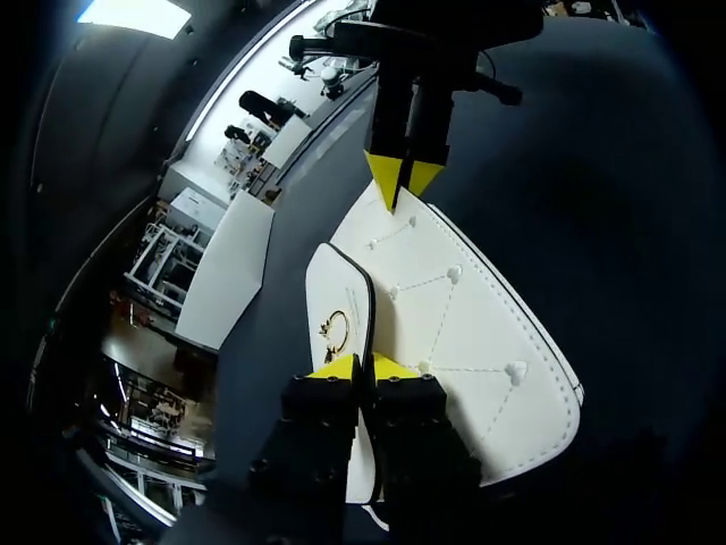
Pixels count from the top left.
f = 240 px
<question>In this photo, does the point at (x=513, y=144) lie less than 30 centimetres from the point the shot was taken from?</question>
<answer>Yes.</answer>
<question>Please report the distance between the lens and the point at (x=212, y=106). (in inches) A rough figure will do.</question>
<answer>128 inches.</answer>
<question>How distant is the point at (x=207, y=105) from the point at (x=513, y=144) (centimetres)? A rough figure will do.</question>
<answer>532 centimetres.</answer>
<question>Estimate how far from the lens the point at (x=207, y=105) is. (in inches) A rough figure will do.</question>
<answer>122 inches.</answer>
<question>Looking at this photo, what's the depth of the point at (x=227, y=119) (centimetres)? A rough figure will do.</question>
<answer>358 centimetres.</answer>
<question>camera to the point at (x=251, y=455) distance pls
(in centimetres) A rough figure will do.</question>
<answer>25 centimetres.</answer>
